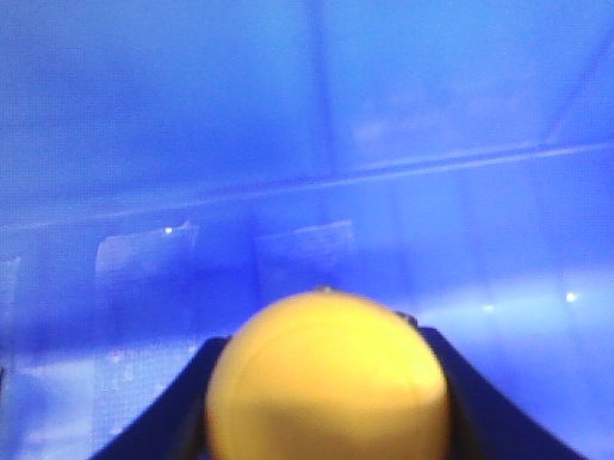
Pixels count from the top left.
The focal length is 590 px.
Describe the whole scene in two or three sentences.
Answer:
A rounded, smooth yellow-orange object is at the bottom of the view, with dark parts on either side of it. Behind it are shiny blue surfaces with a ridge running across them, faint panel-like lines and a few small bright reflections.
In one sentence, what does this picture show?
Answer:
It shows a close-up of a rounded yellow-orange object in front of glossy blue surfaces.
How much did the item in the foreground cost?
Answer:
The photo can't tell me its price.
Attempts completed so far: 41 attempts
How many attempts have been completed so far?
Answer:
41 attempts
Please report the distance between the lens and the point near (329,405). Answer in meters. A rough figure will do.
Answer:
0.09
